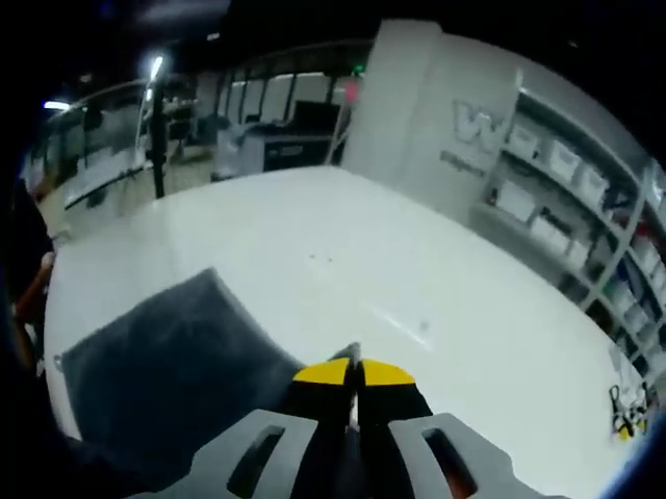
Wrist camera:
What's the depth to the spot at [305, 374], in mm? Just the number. 90
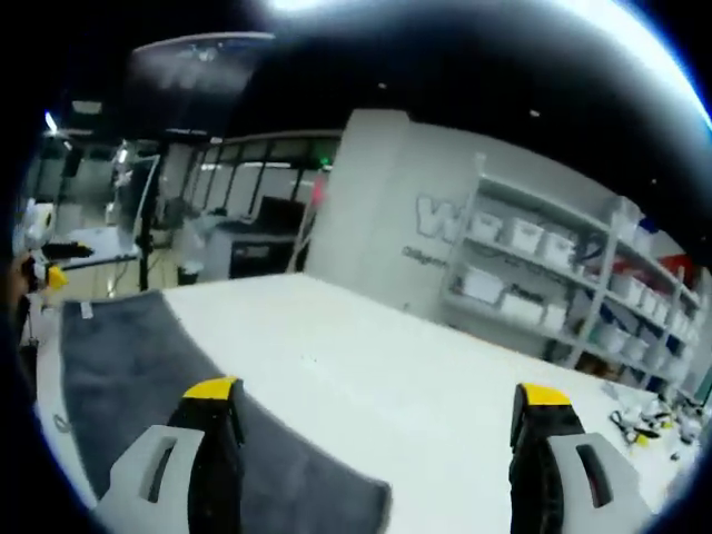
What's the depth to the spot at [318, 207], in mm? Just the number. 2703
